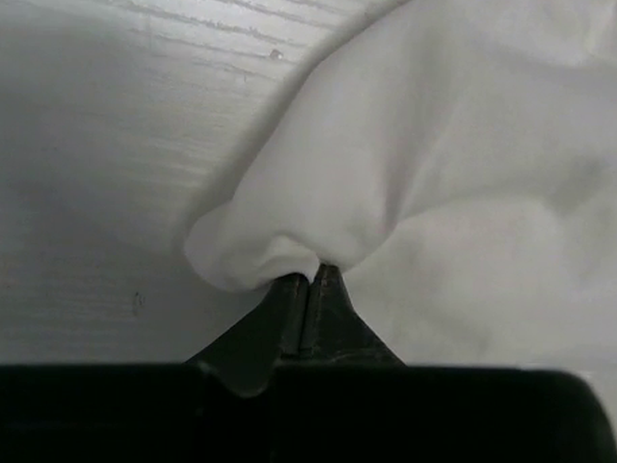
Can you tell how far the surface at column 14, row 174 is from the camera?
119 millimetres
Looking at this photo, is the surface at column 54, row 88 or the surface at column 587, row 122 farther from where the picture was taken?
the surface at column 587, row 122
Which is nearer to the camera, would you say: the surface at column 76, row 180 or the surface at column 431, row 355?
the surface at column 76, row 180
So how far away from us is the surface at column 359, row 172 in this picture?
139 millimetres
